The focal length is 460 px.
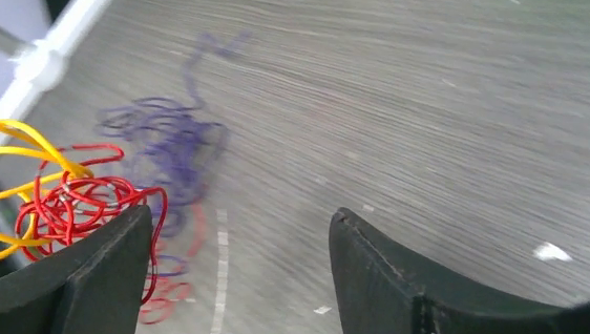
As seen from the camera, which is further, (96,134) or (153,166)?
(96,134)

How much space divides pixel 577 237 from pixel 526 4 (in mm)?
121

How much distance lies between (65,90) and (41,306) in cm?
48.3

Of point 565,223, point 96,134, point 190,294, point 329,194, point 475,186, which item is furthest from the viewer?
point 96,134

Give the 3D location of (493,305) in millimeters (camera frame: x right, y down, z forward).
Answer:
(30, 21, 72)

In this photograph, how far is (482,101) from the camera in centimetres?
23.5

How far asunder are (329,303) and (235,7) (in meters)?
0.251

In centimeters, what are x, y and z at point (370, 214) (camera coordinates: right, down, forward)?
(3.9, 2.5, 24.4)

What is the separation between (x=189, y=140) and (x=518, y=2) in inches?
8.90

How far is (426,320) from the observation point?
7.4cm

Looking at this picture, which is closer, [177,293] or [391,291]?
[391,291]

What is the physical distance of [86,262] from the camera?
9.1 centimetres

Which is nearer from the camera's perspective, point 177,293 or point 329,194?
point 329,194

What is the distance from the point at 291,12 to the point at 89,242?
0.881 ft

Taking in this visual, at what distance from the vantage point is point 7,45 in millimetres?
466

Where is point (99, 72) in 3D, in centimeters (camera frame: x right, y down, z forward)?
(-20.6, -9.9, 45.7)

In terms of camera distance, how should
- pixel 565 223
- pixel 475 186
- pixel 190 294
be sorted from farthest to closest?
pixel 190 294
pixel 475 186
pixel 565 223

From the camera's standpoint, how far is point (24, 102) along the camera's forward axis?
1.656ft

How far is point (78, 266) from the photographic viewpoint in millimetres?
88

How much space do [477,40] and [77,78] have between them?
411 mm

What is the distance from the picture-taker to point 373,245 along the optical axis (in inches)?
4.26

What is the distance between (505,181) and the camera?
21.6cm

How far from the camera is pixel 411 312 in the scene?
8.1 centimetres
